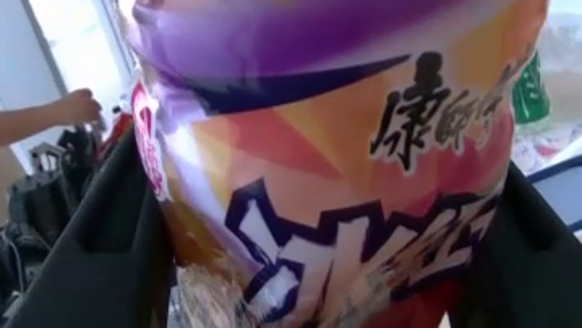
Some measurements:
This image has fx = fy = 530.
Prompt: Estimate how far the spot at pixel (127, 320) lies from the tea bottle at (344, 146) in the physical scene. Reply in plain English.
Response: The estimated distance from the spot at pixel (127, 320) to the tea bottle at (344, 146) is 0.037 meters.

Prompt: Estimate how far the spot at pixel (385, 177) lies from the spot at pixel (91, 26) in the physical scene. Reply in plain English.
Response: The estimated distance from the spot at pixel (385, 177) to the spot at pixel (91, 26) is 3.596 meters.

Prompt: Estimate how far the spot at pixel (529, 216) lies from the spot at pixel (325, 207) in the physical scene. Reply in plain English.
Response: The estimated distance from the spot at pixel (529, 216) to the spot at pixel (325, 207) is 0.040 meters.

Prompt: Estimate how far the spot at pixel (211, 198) lies from the spot at pixel (88, 39) in the physical scene. Reply in plain English.
Response: The estimated distance from the spot at pixel (211, 198) to the spot at pixel (88, 39) is 3.574 meters.

Prompt: camera to the spot at pixel (211, 198) distance pls
Reply in plain English.
Response: The depth at the spot at pixel (211, 198) is 0.073 meters.

Prompt: What depth does the camera see the tea bottle at (344, 146) at? Reply in plain English.
Response: In camera coordinates, the tea bottle at (344, 146) has a depth of 0.066 meters.

